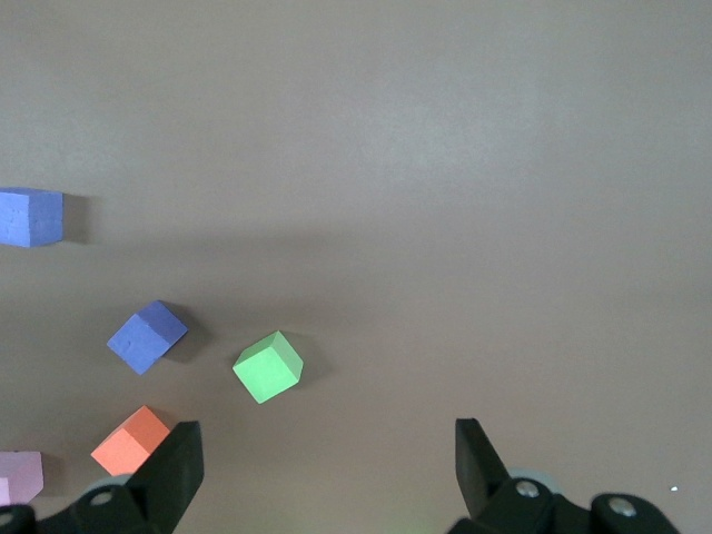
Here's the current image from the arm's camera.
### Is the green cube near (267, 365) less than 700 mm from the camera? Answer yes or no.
yes

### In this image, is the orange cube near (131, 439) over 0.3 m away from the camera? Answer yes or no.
yes

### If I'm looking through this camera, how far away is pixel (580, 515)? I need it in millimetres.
101

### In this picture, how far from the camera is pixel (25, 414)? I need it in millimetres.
611

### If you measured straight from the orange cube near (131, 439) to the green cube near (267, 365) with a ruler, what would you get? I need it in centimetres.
20.6

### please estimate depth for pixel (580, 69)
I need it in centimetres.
52.0

